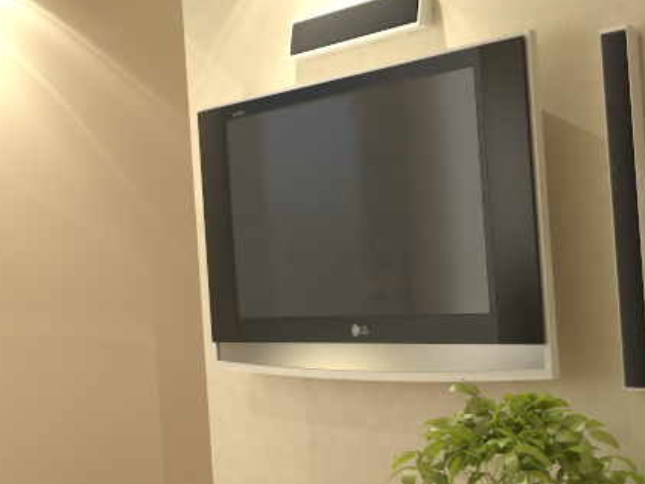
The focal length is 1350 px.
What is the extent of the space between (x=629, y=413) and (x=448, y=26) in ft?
3.42

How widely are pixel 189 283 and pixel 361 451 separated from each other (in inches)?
70.8

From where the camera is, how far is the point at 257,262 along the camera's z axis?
3.77 meters

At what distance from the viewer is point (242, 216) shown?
3.82 metres

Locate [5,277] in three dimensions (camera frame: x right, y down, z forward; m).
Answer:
(-1.10, 0.12, 4.82)

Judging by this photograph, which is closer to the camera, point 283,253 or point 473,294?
point 473,294

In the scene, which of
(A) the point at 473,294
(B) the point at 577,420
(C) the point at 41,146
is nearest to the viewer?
(B) the point at 577,420

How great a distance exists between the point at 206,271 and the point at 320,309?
76cm

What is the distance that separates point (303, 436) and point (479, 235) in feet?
3.45

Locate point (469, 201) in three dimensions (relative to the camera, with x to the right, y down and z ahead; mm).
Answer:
(335, -92, 3060)

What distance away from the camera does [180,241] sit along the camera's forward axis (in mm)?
5242

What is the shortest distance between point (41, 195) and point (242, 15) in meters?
1.31

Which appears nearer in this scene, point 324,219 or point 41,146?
point 324,219

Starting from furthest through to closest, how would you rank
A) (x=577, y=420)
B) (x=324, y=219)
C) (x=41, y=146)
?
1. (x=41, y=146)
2. (x=324, y=219)
3. (x=577, y=420)

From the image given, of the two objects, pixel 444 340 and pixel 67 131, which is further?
pixel 67 131

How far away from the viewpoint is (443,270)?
314cm

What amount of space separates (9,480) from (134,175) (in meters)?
1.19

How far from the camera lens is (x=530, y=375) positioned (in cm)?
294

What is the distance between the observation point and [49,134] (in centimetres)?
495

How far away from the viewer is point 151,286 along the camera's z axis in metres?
5.16

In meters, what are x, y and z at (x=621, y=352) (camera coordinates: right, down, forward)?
(0.63, 0.23, 2.81)

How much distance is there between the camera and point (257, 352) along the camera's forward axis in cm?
381

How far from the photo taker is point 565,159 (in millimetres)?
2969
